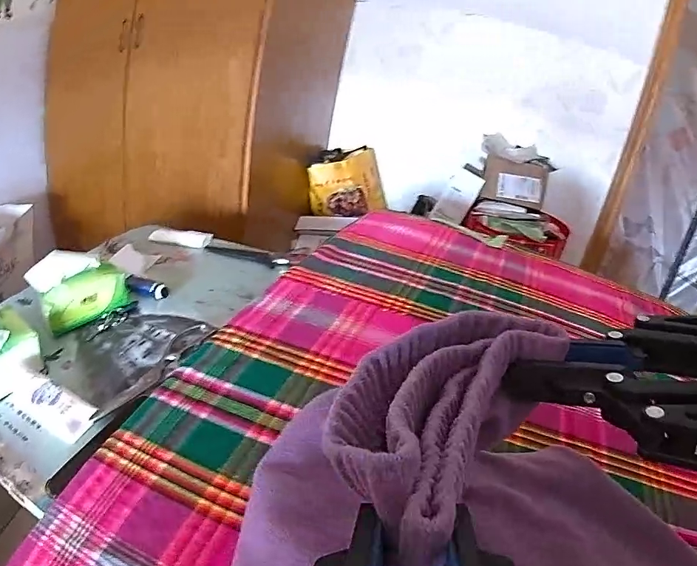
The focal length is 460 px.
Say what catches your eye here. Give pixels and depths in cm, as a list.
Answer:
- purple garment [419, 412]: 13.6 cm

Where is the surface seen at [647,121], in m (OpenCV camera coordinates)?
(0.909, -0.589, 1.171)

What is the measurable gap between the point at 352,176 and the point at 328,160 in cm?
10.2

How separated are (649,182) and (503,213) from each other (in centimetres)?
73.4

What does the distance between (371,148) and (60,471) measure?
135.2cm

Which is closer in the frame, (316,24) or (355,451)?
(355,451)

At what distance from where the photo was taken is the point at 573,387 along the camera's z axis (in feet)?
0.527

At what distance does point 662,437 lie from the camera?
119mm

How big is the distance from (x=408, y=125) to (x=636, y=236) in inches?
38.82

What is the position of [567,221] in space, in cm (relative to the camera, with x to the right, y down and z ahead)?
(71.6, -23.9, 139.7)

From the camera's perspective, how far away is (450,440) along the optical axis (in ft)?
0.410

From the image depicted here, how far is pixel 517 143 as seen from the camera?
4.470 ft

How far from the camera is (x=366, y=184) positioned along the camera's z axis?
4.846ft

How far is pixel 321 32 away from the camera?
47.77 inches

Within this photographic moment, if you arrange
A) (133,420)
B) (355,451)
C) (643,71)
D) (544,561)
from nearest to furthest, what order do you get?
(355,451)
(544,561)
(133,420)
(643,71)

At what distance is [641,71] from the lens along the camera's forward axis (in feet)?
3.669

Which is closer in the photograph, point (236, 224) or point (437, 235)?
point (437, 235)

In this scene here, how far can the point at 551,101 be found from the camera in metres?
1.271
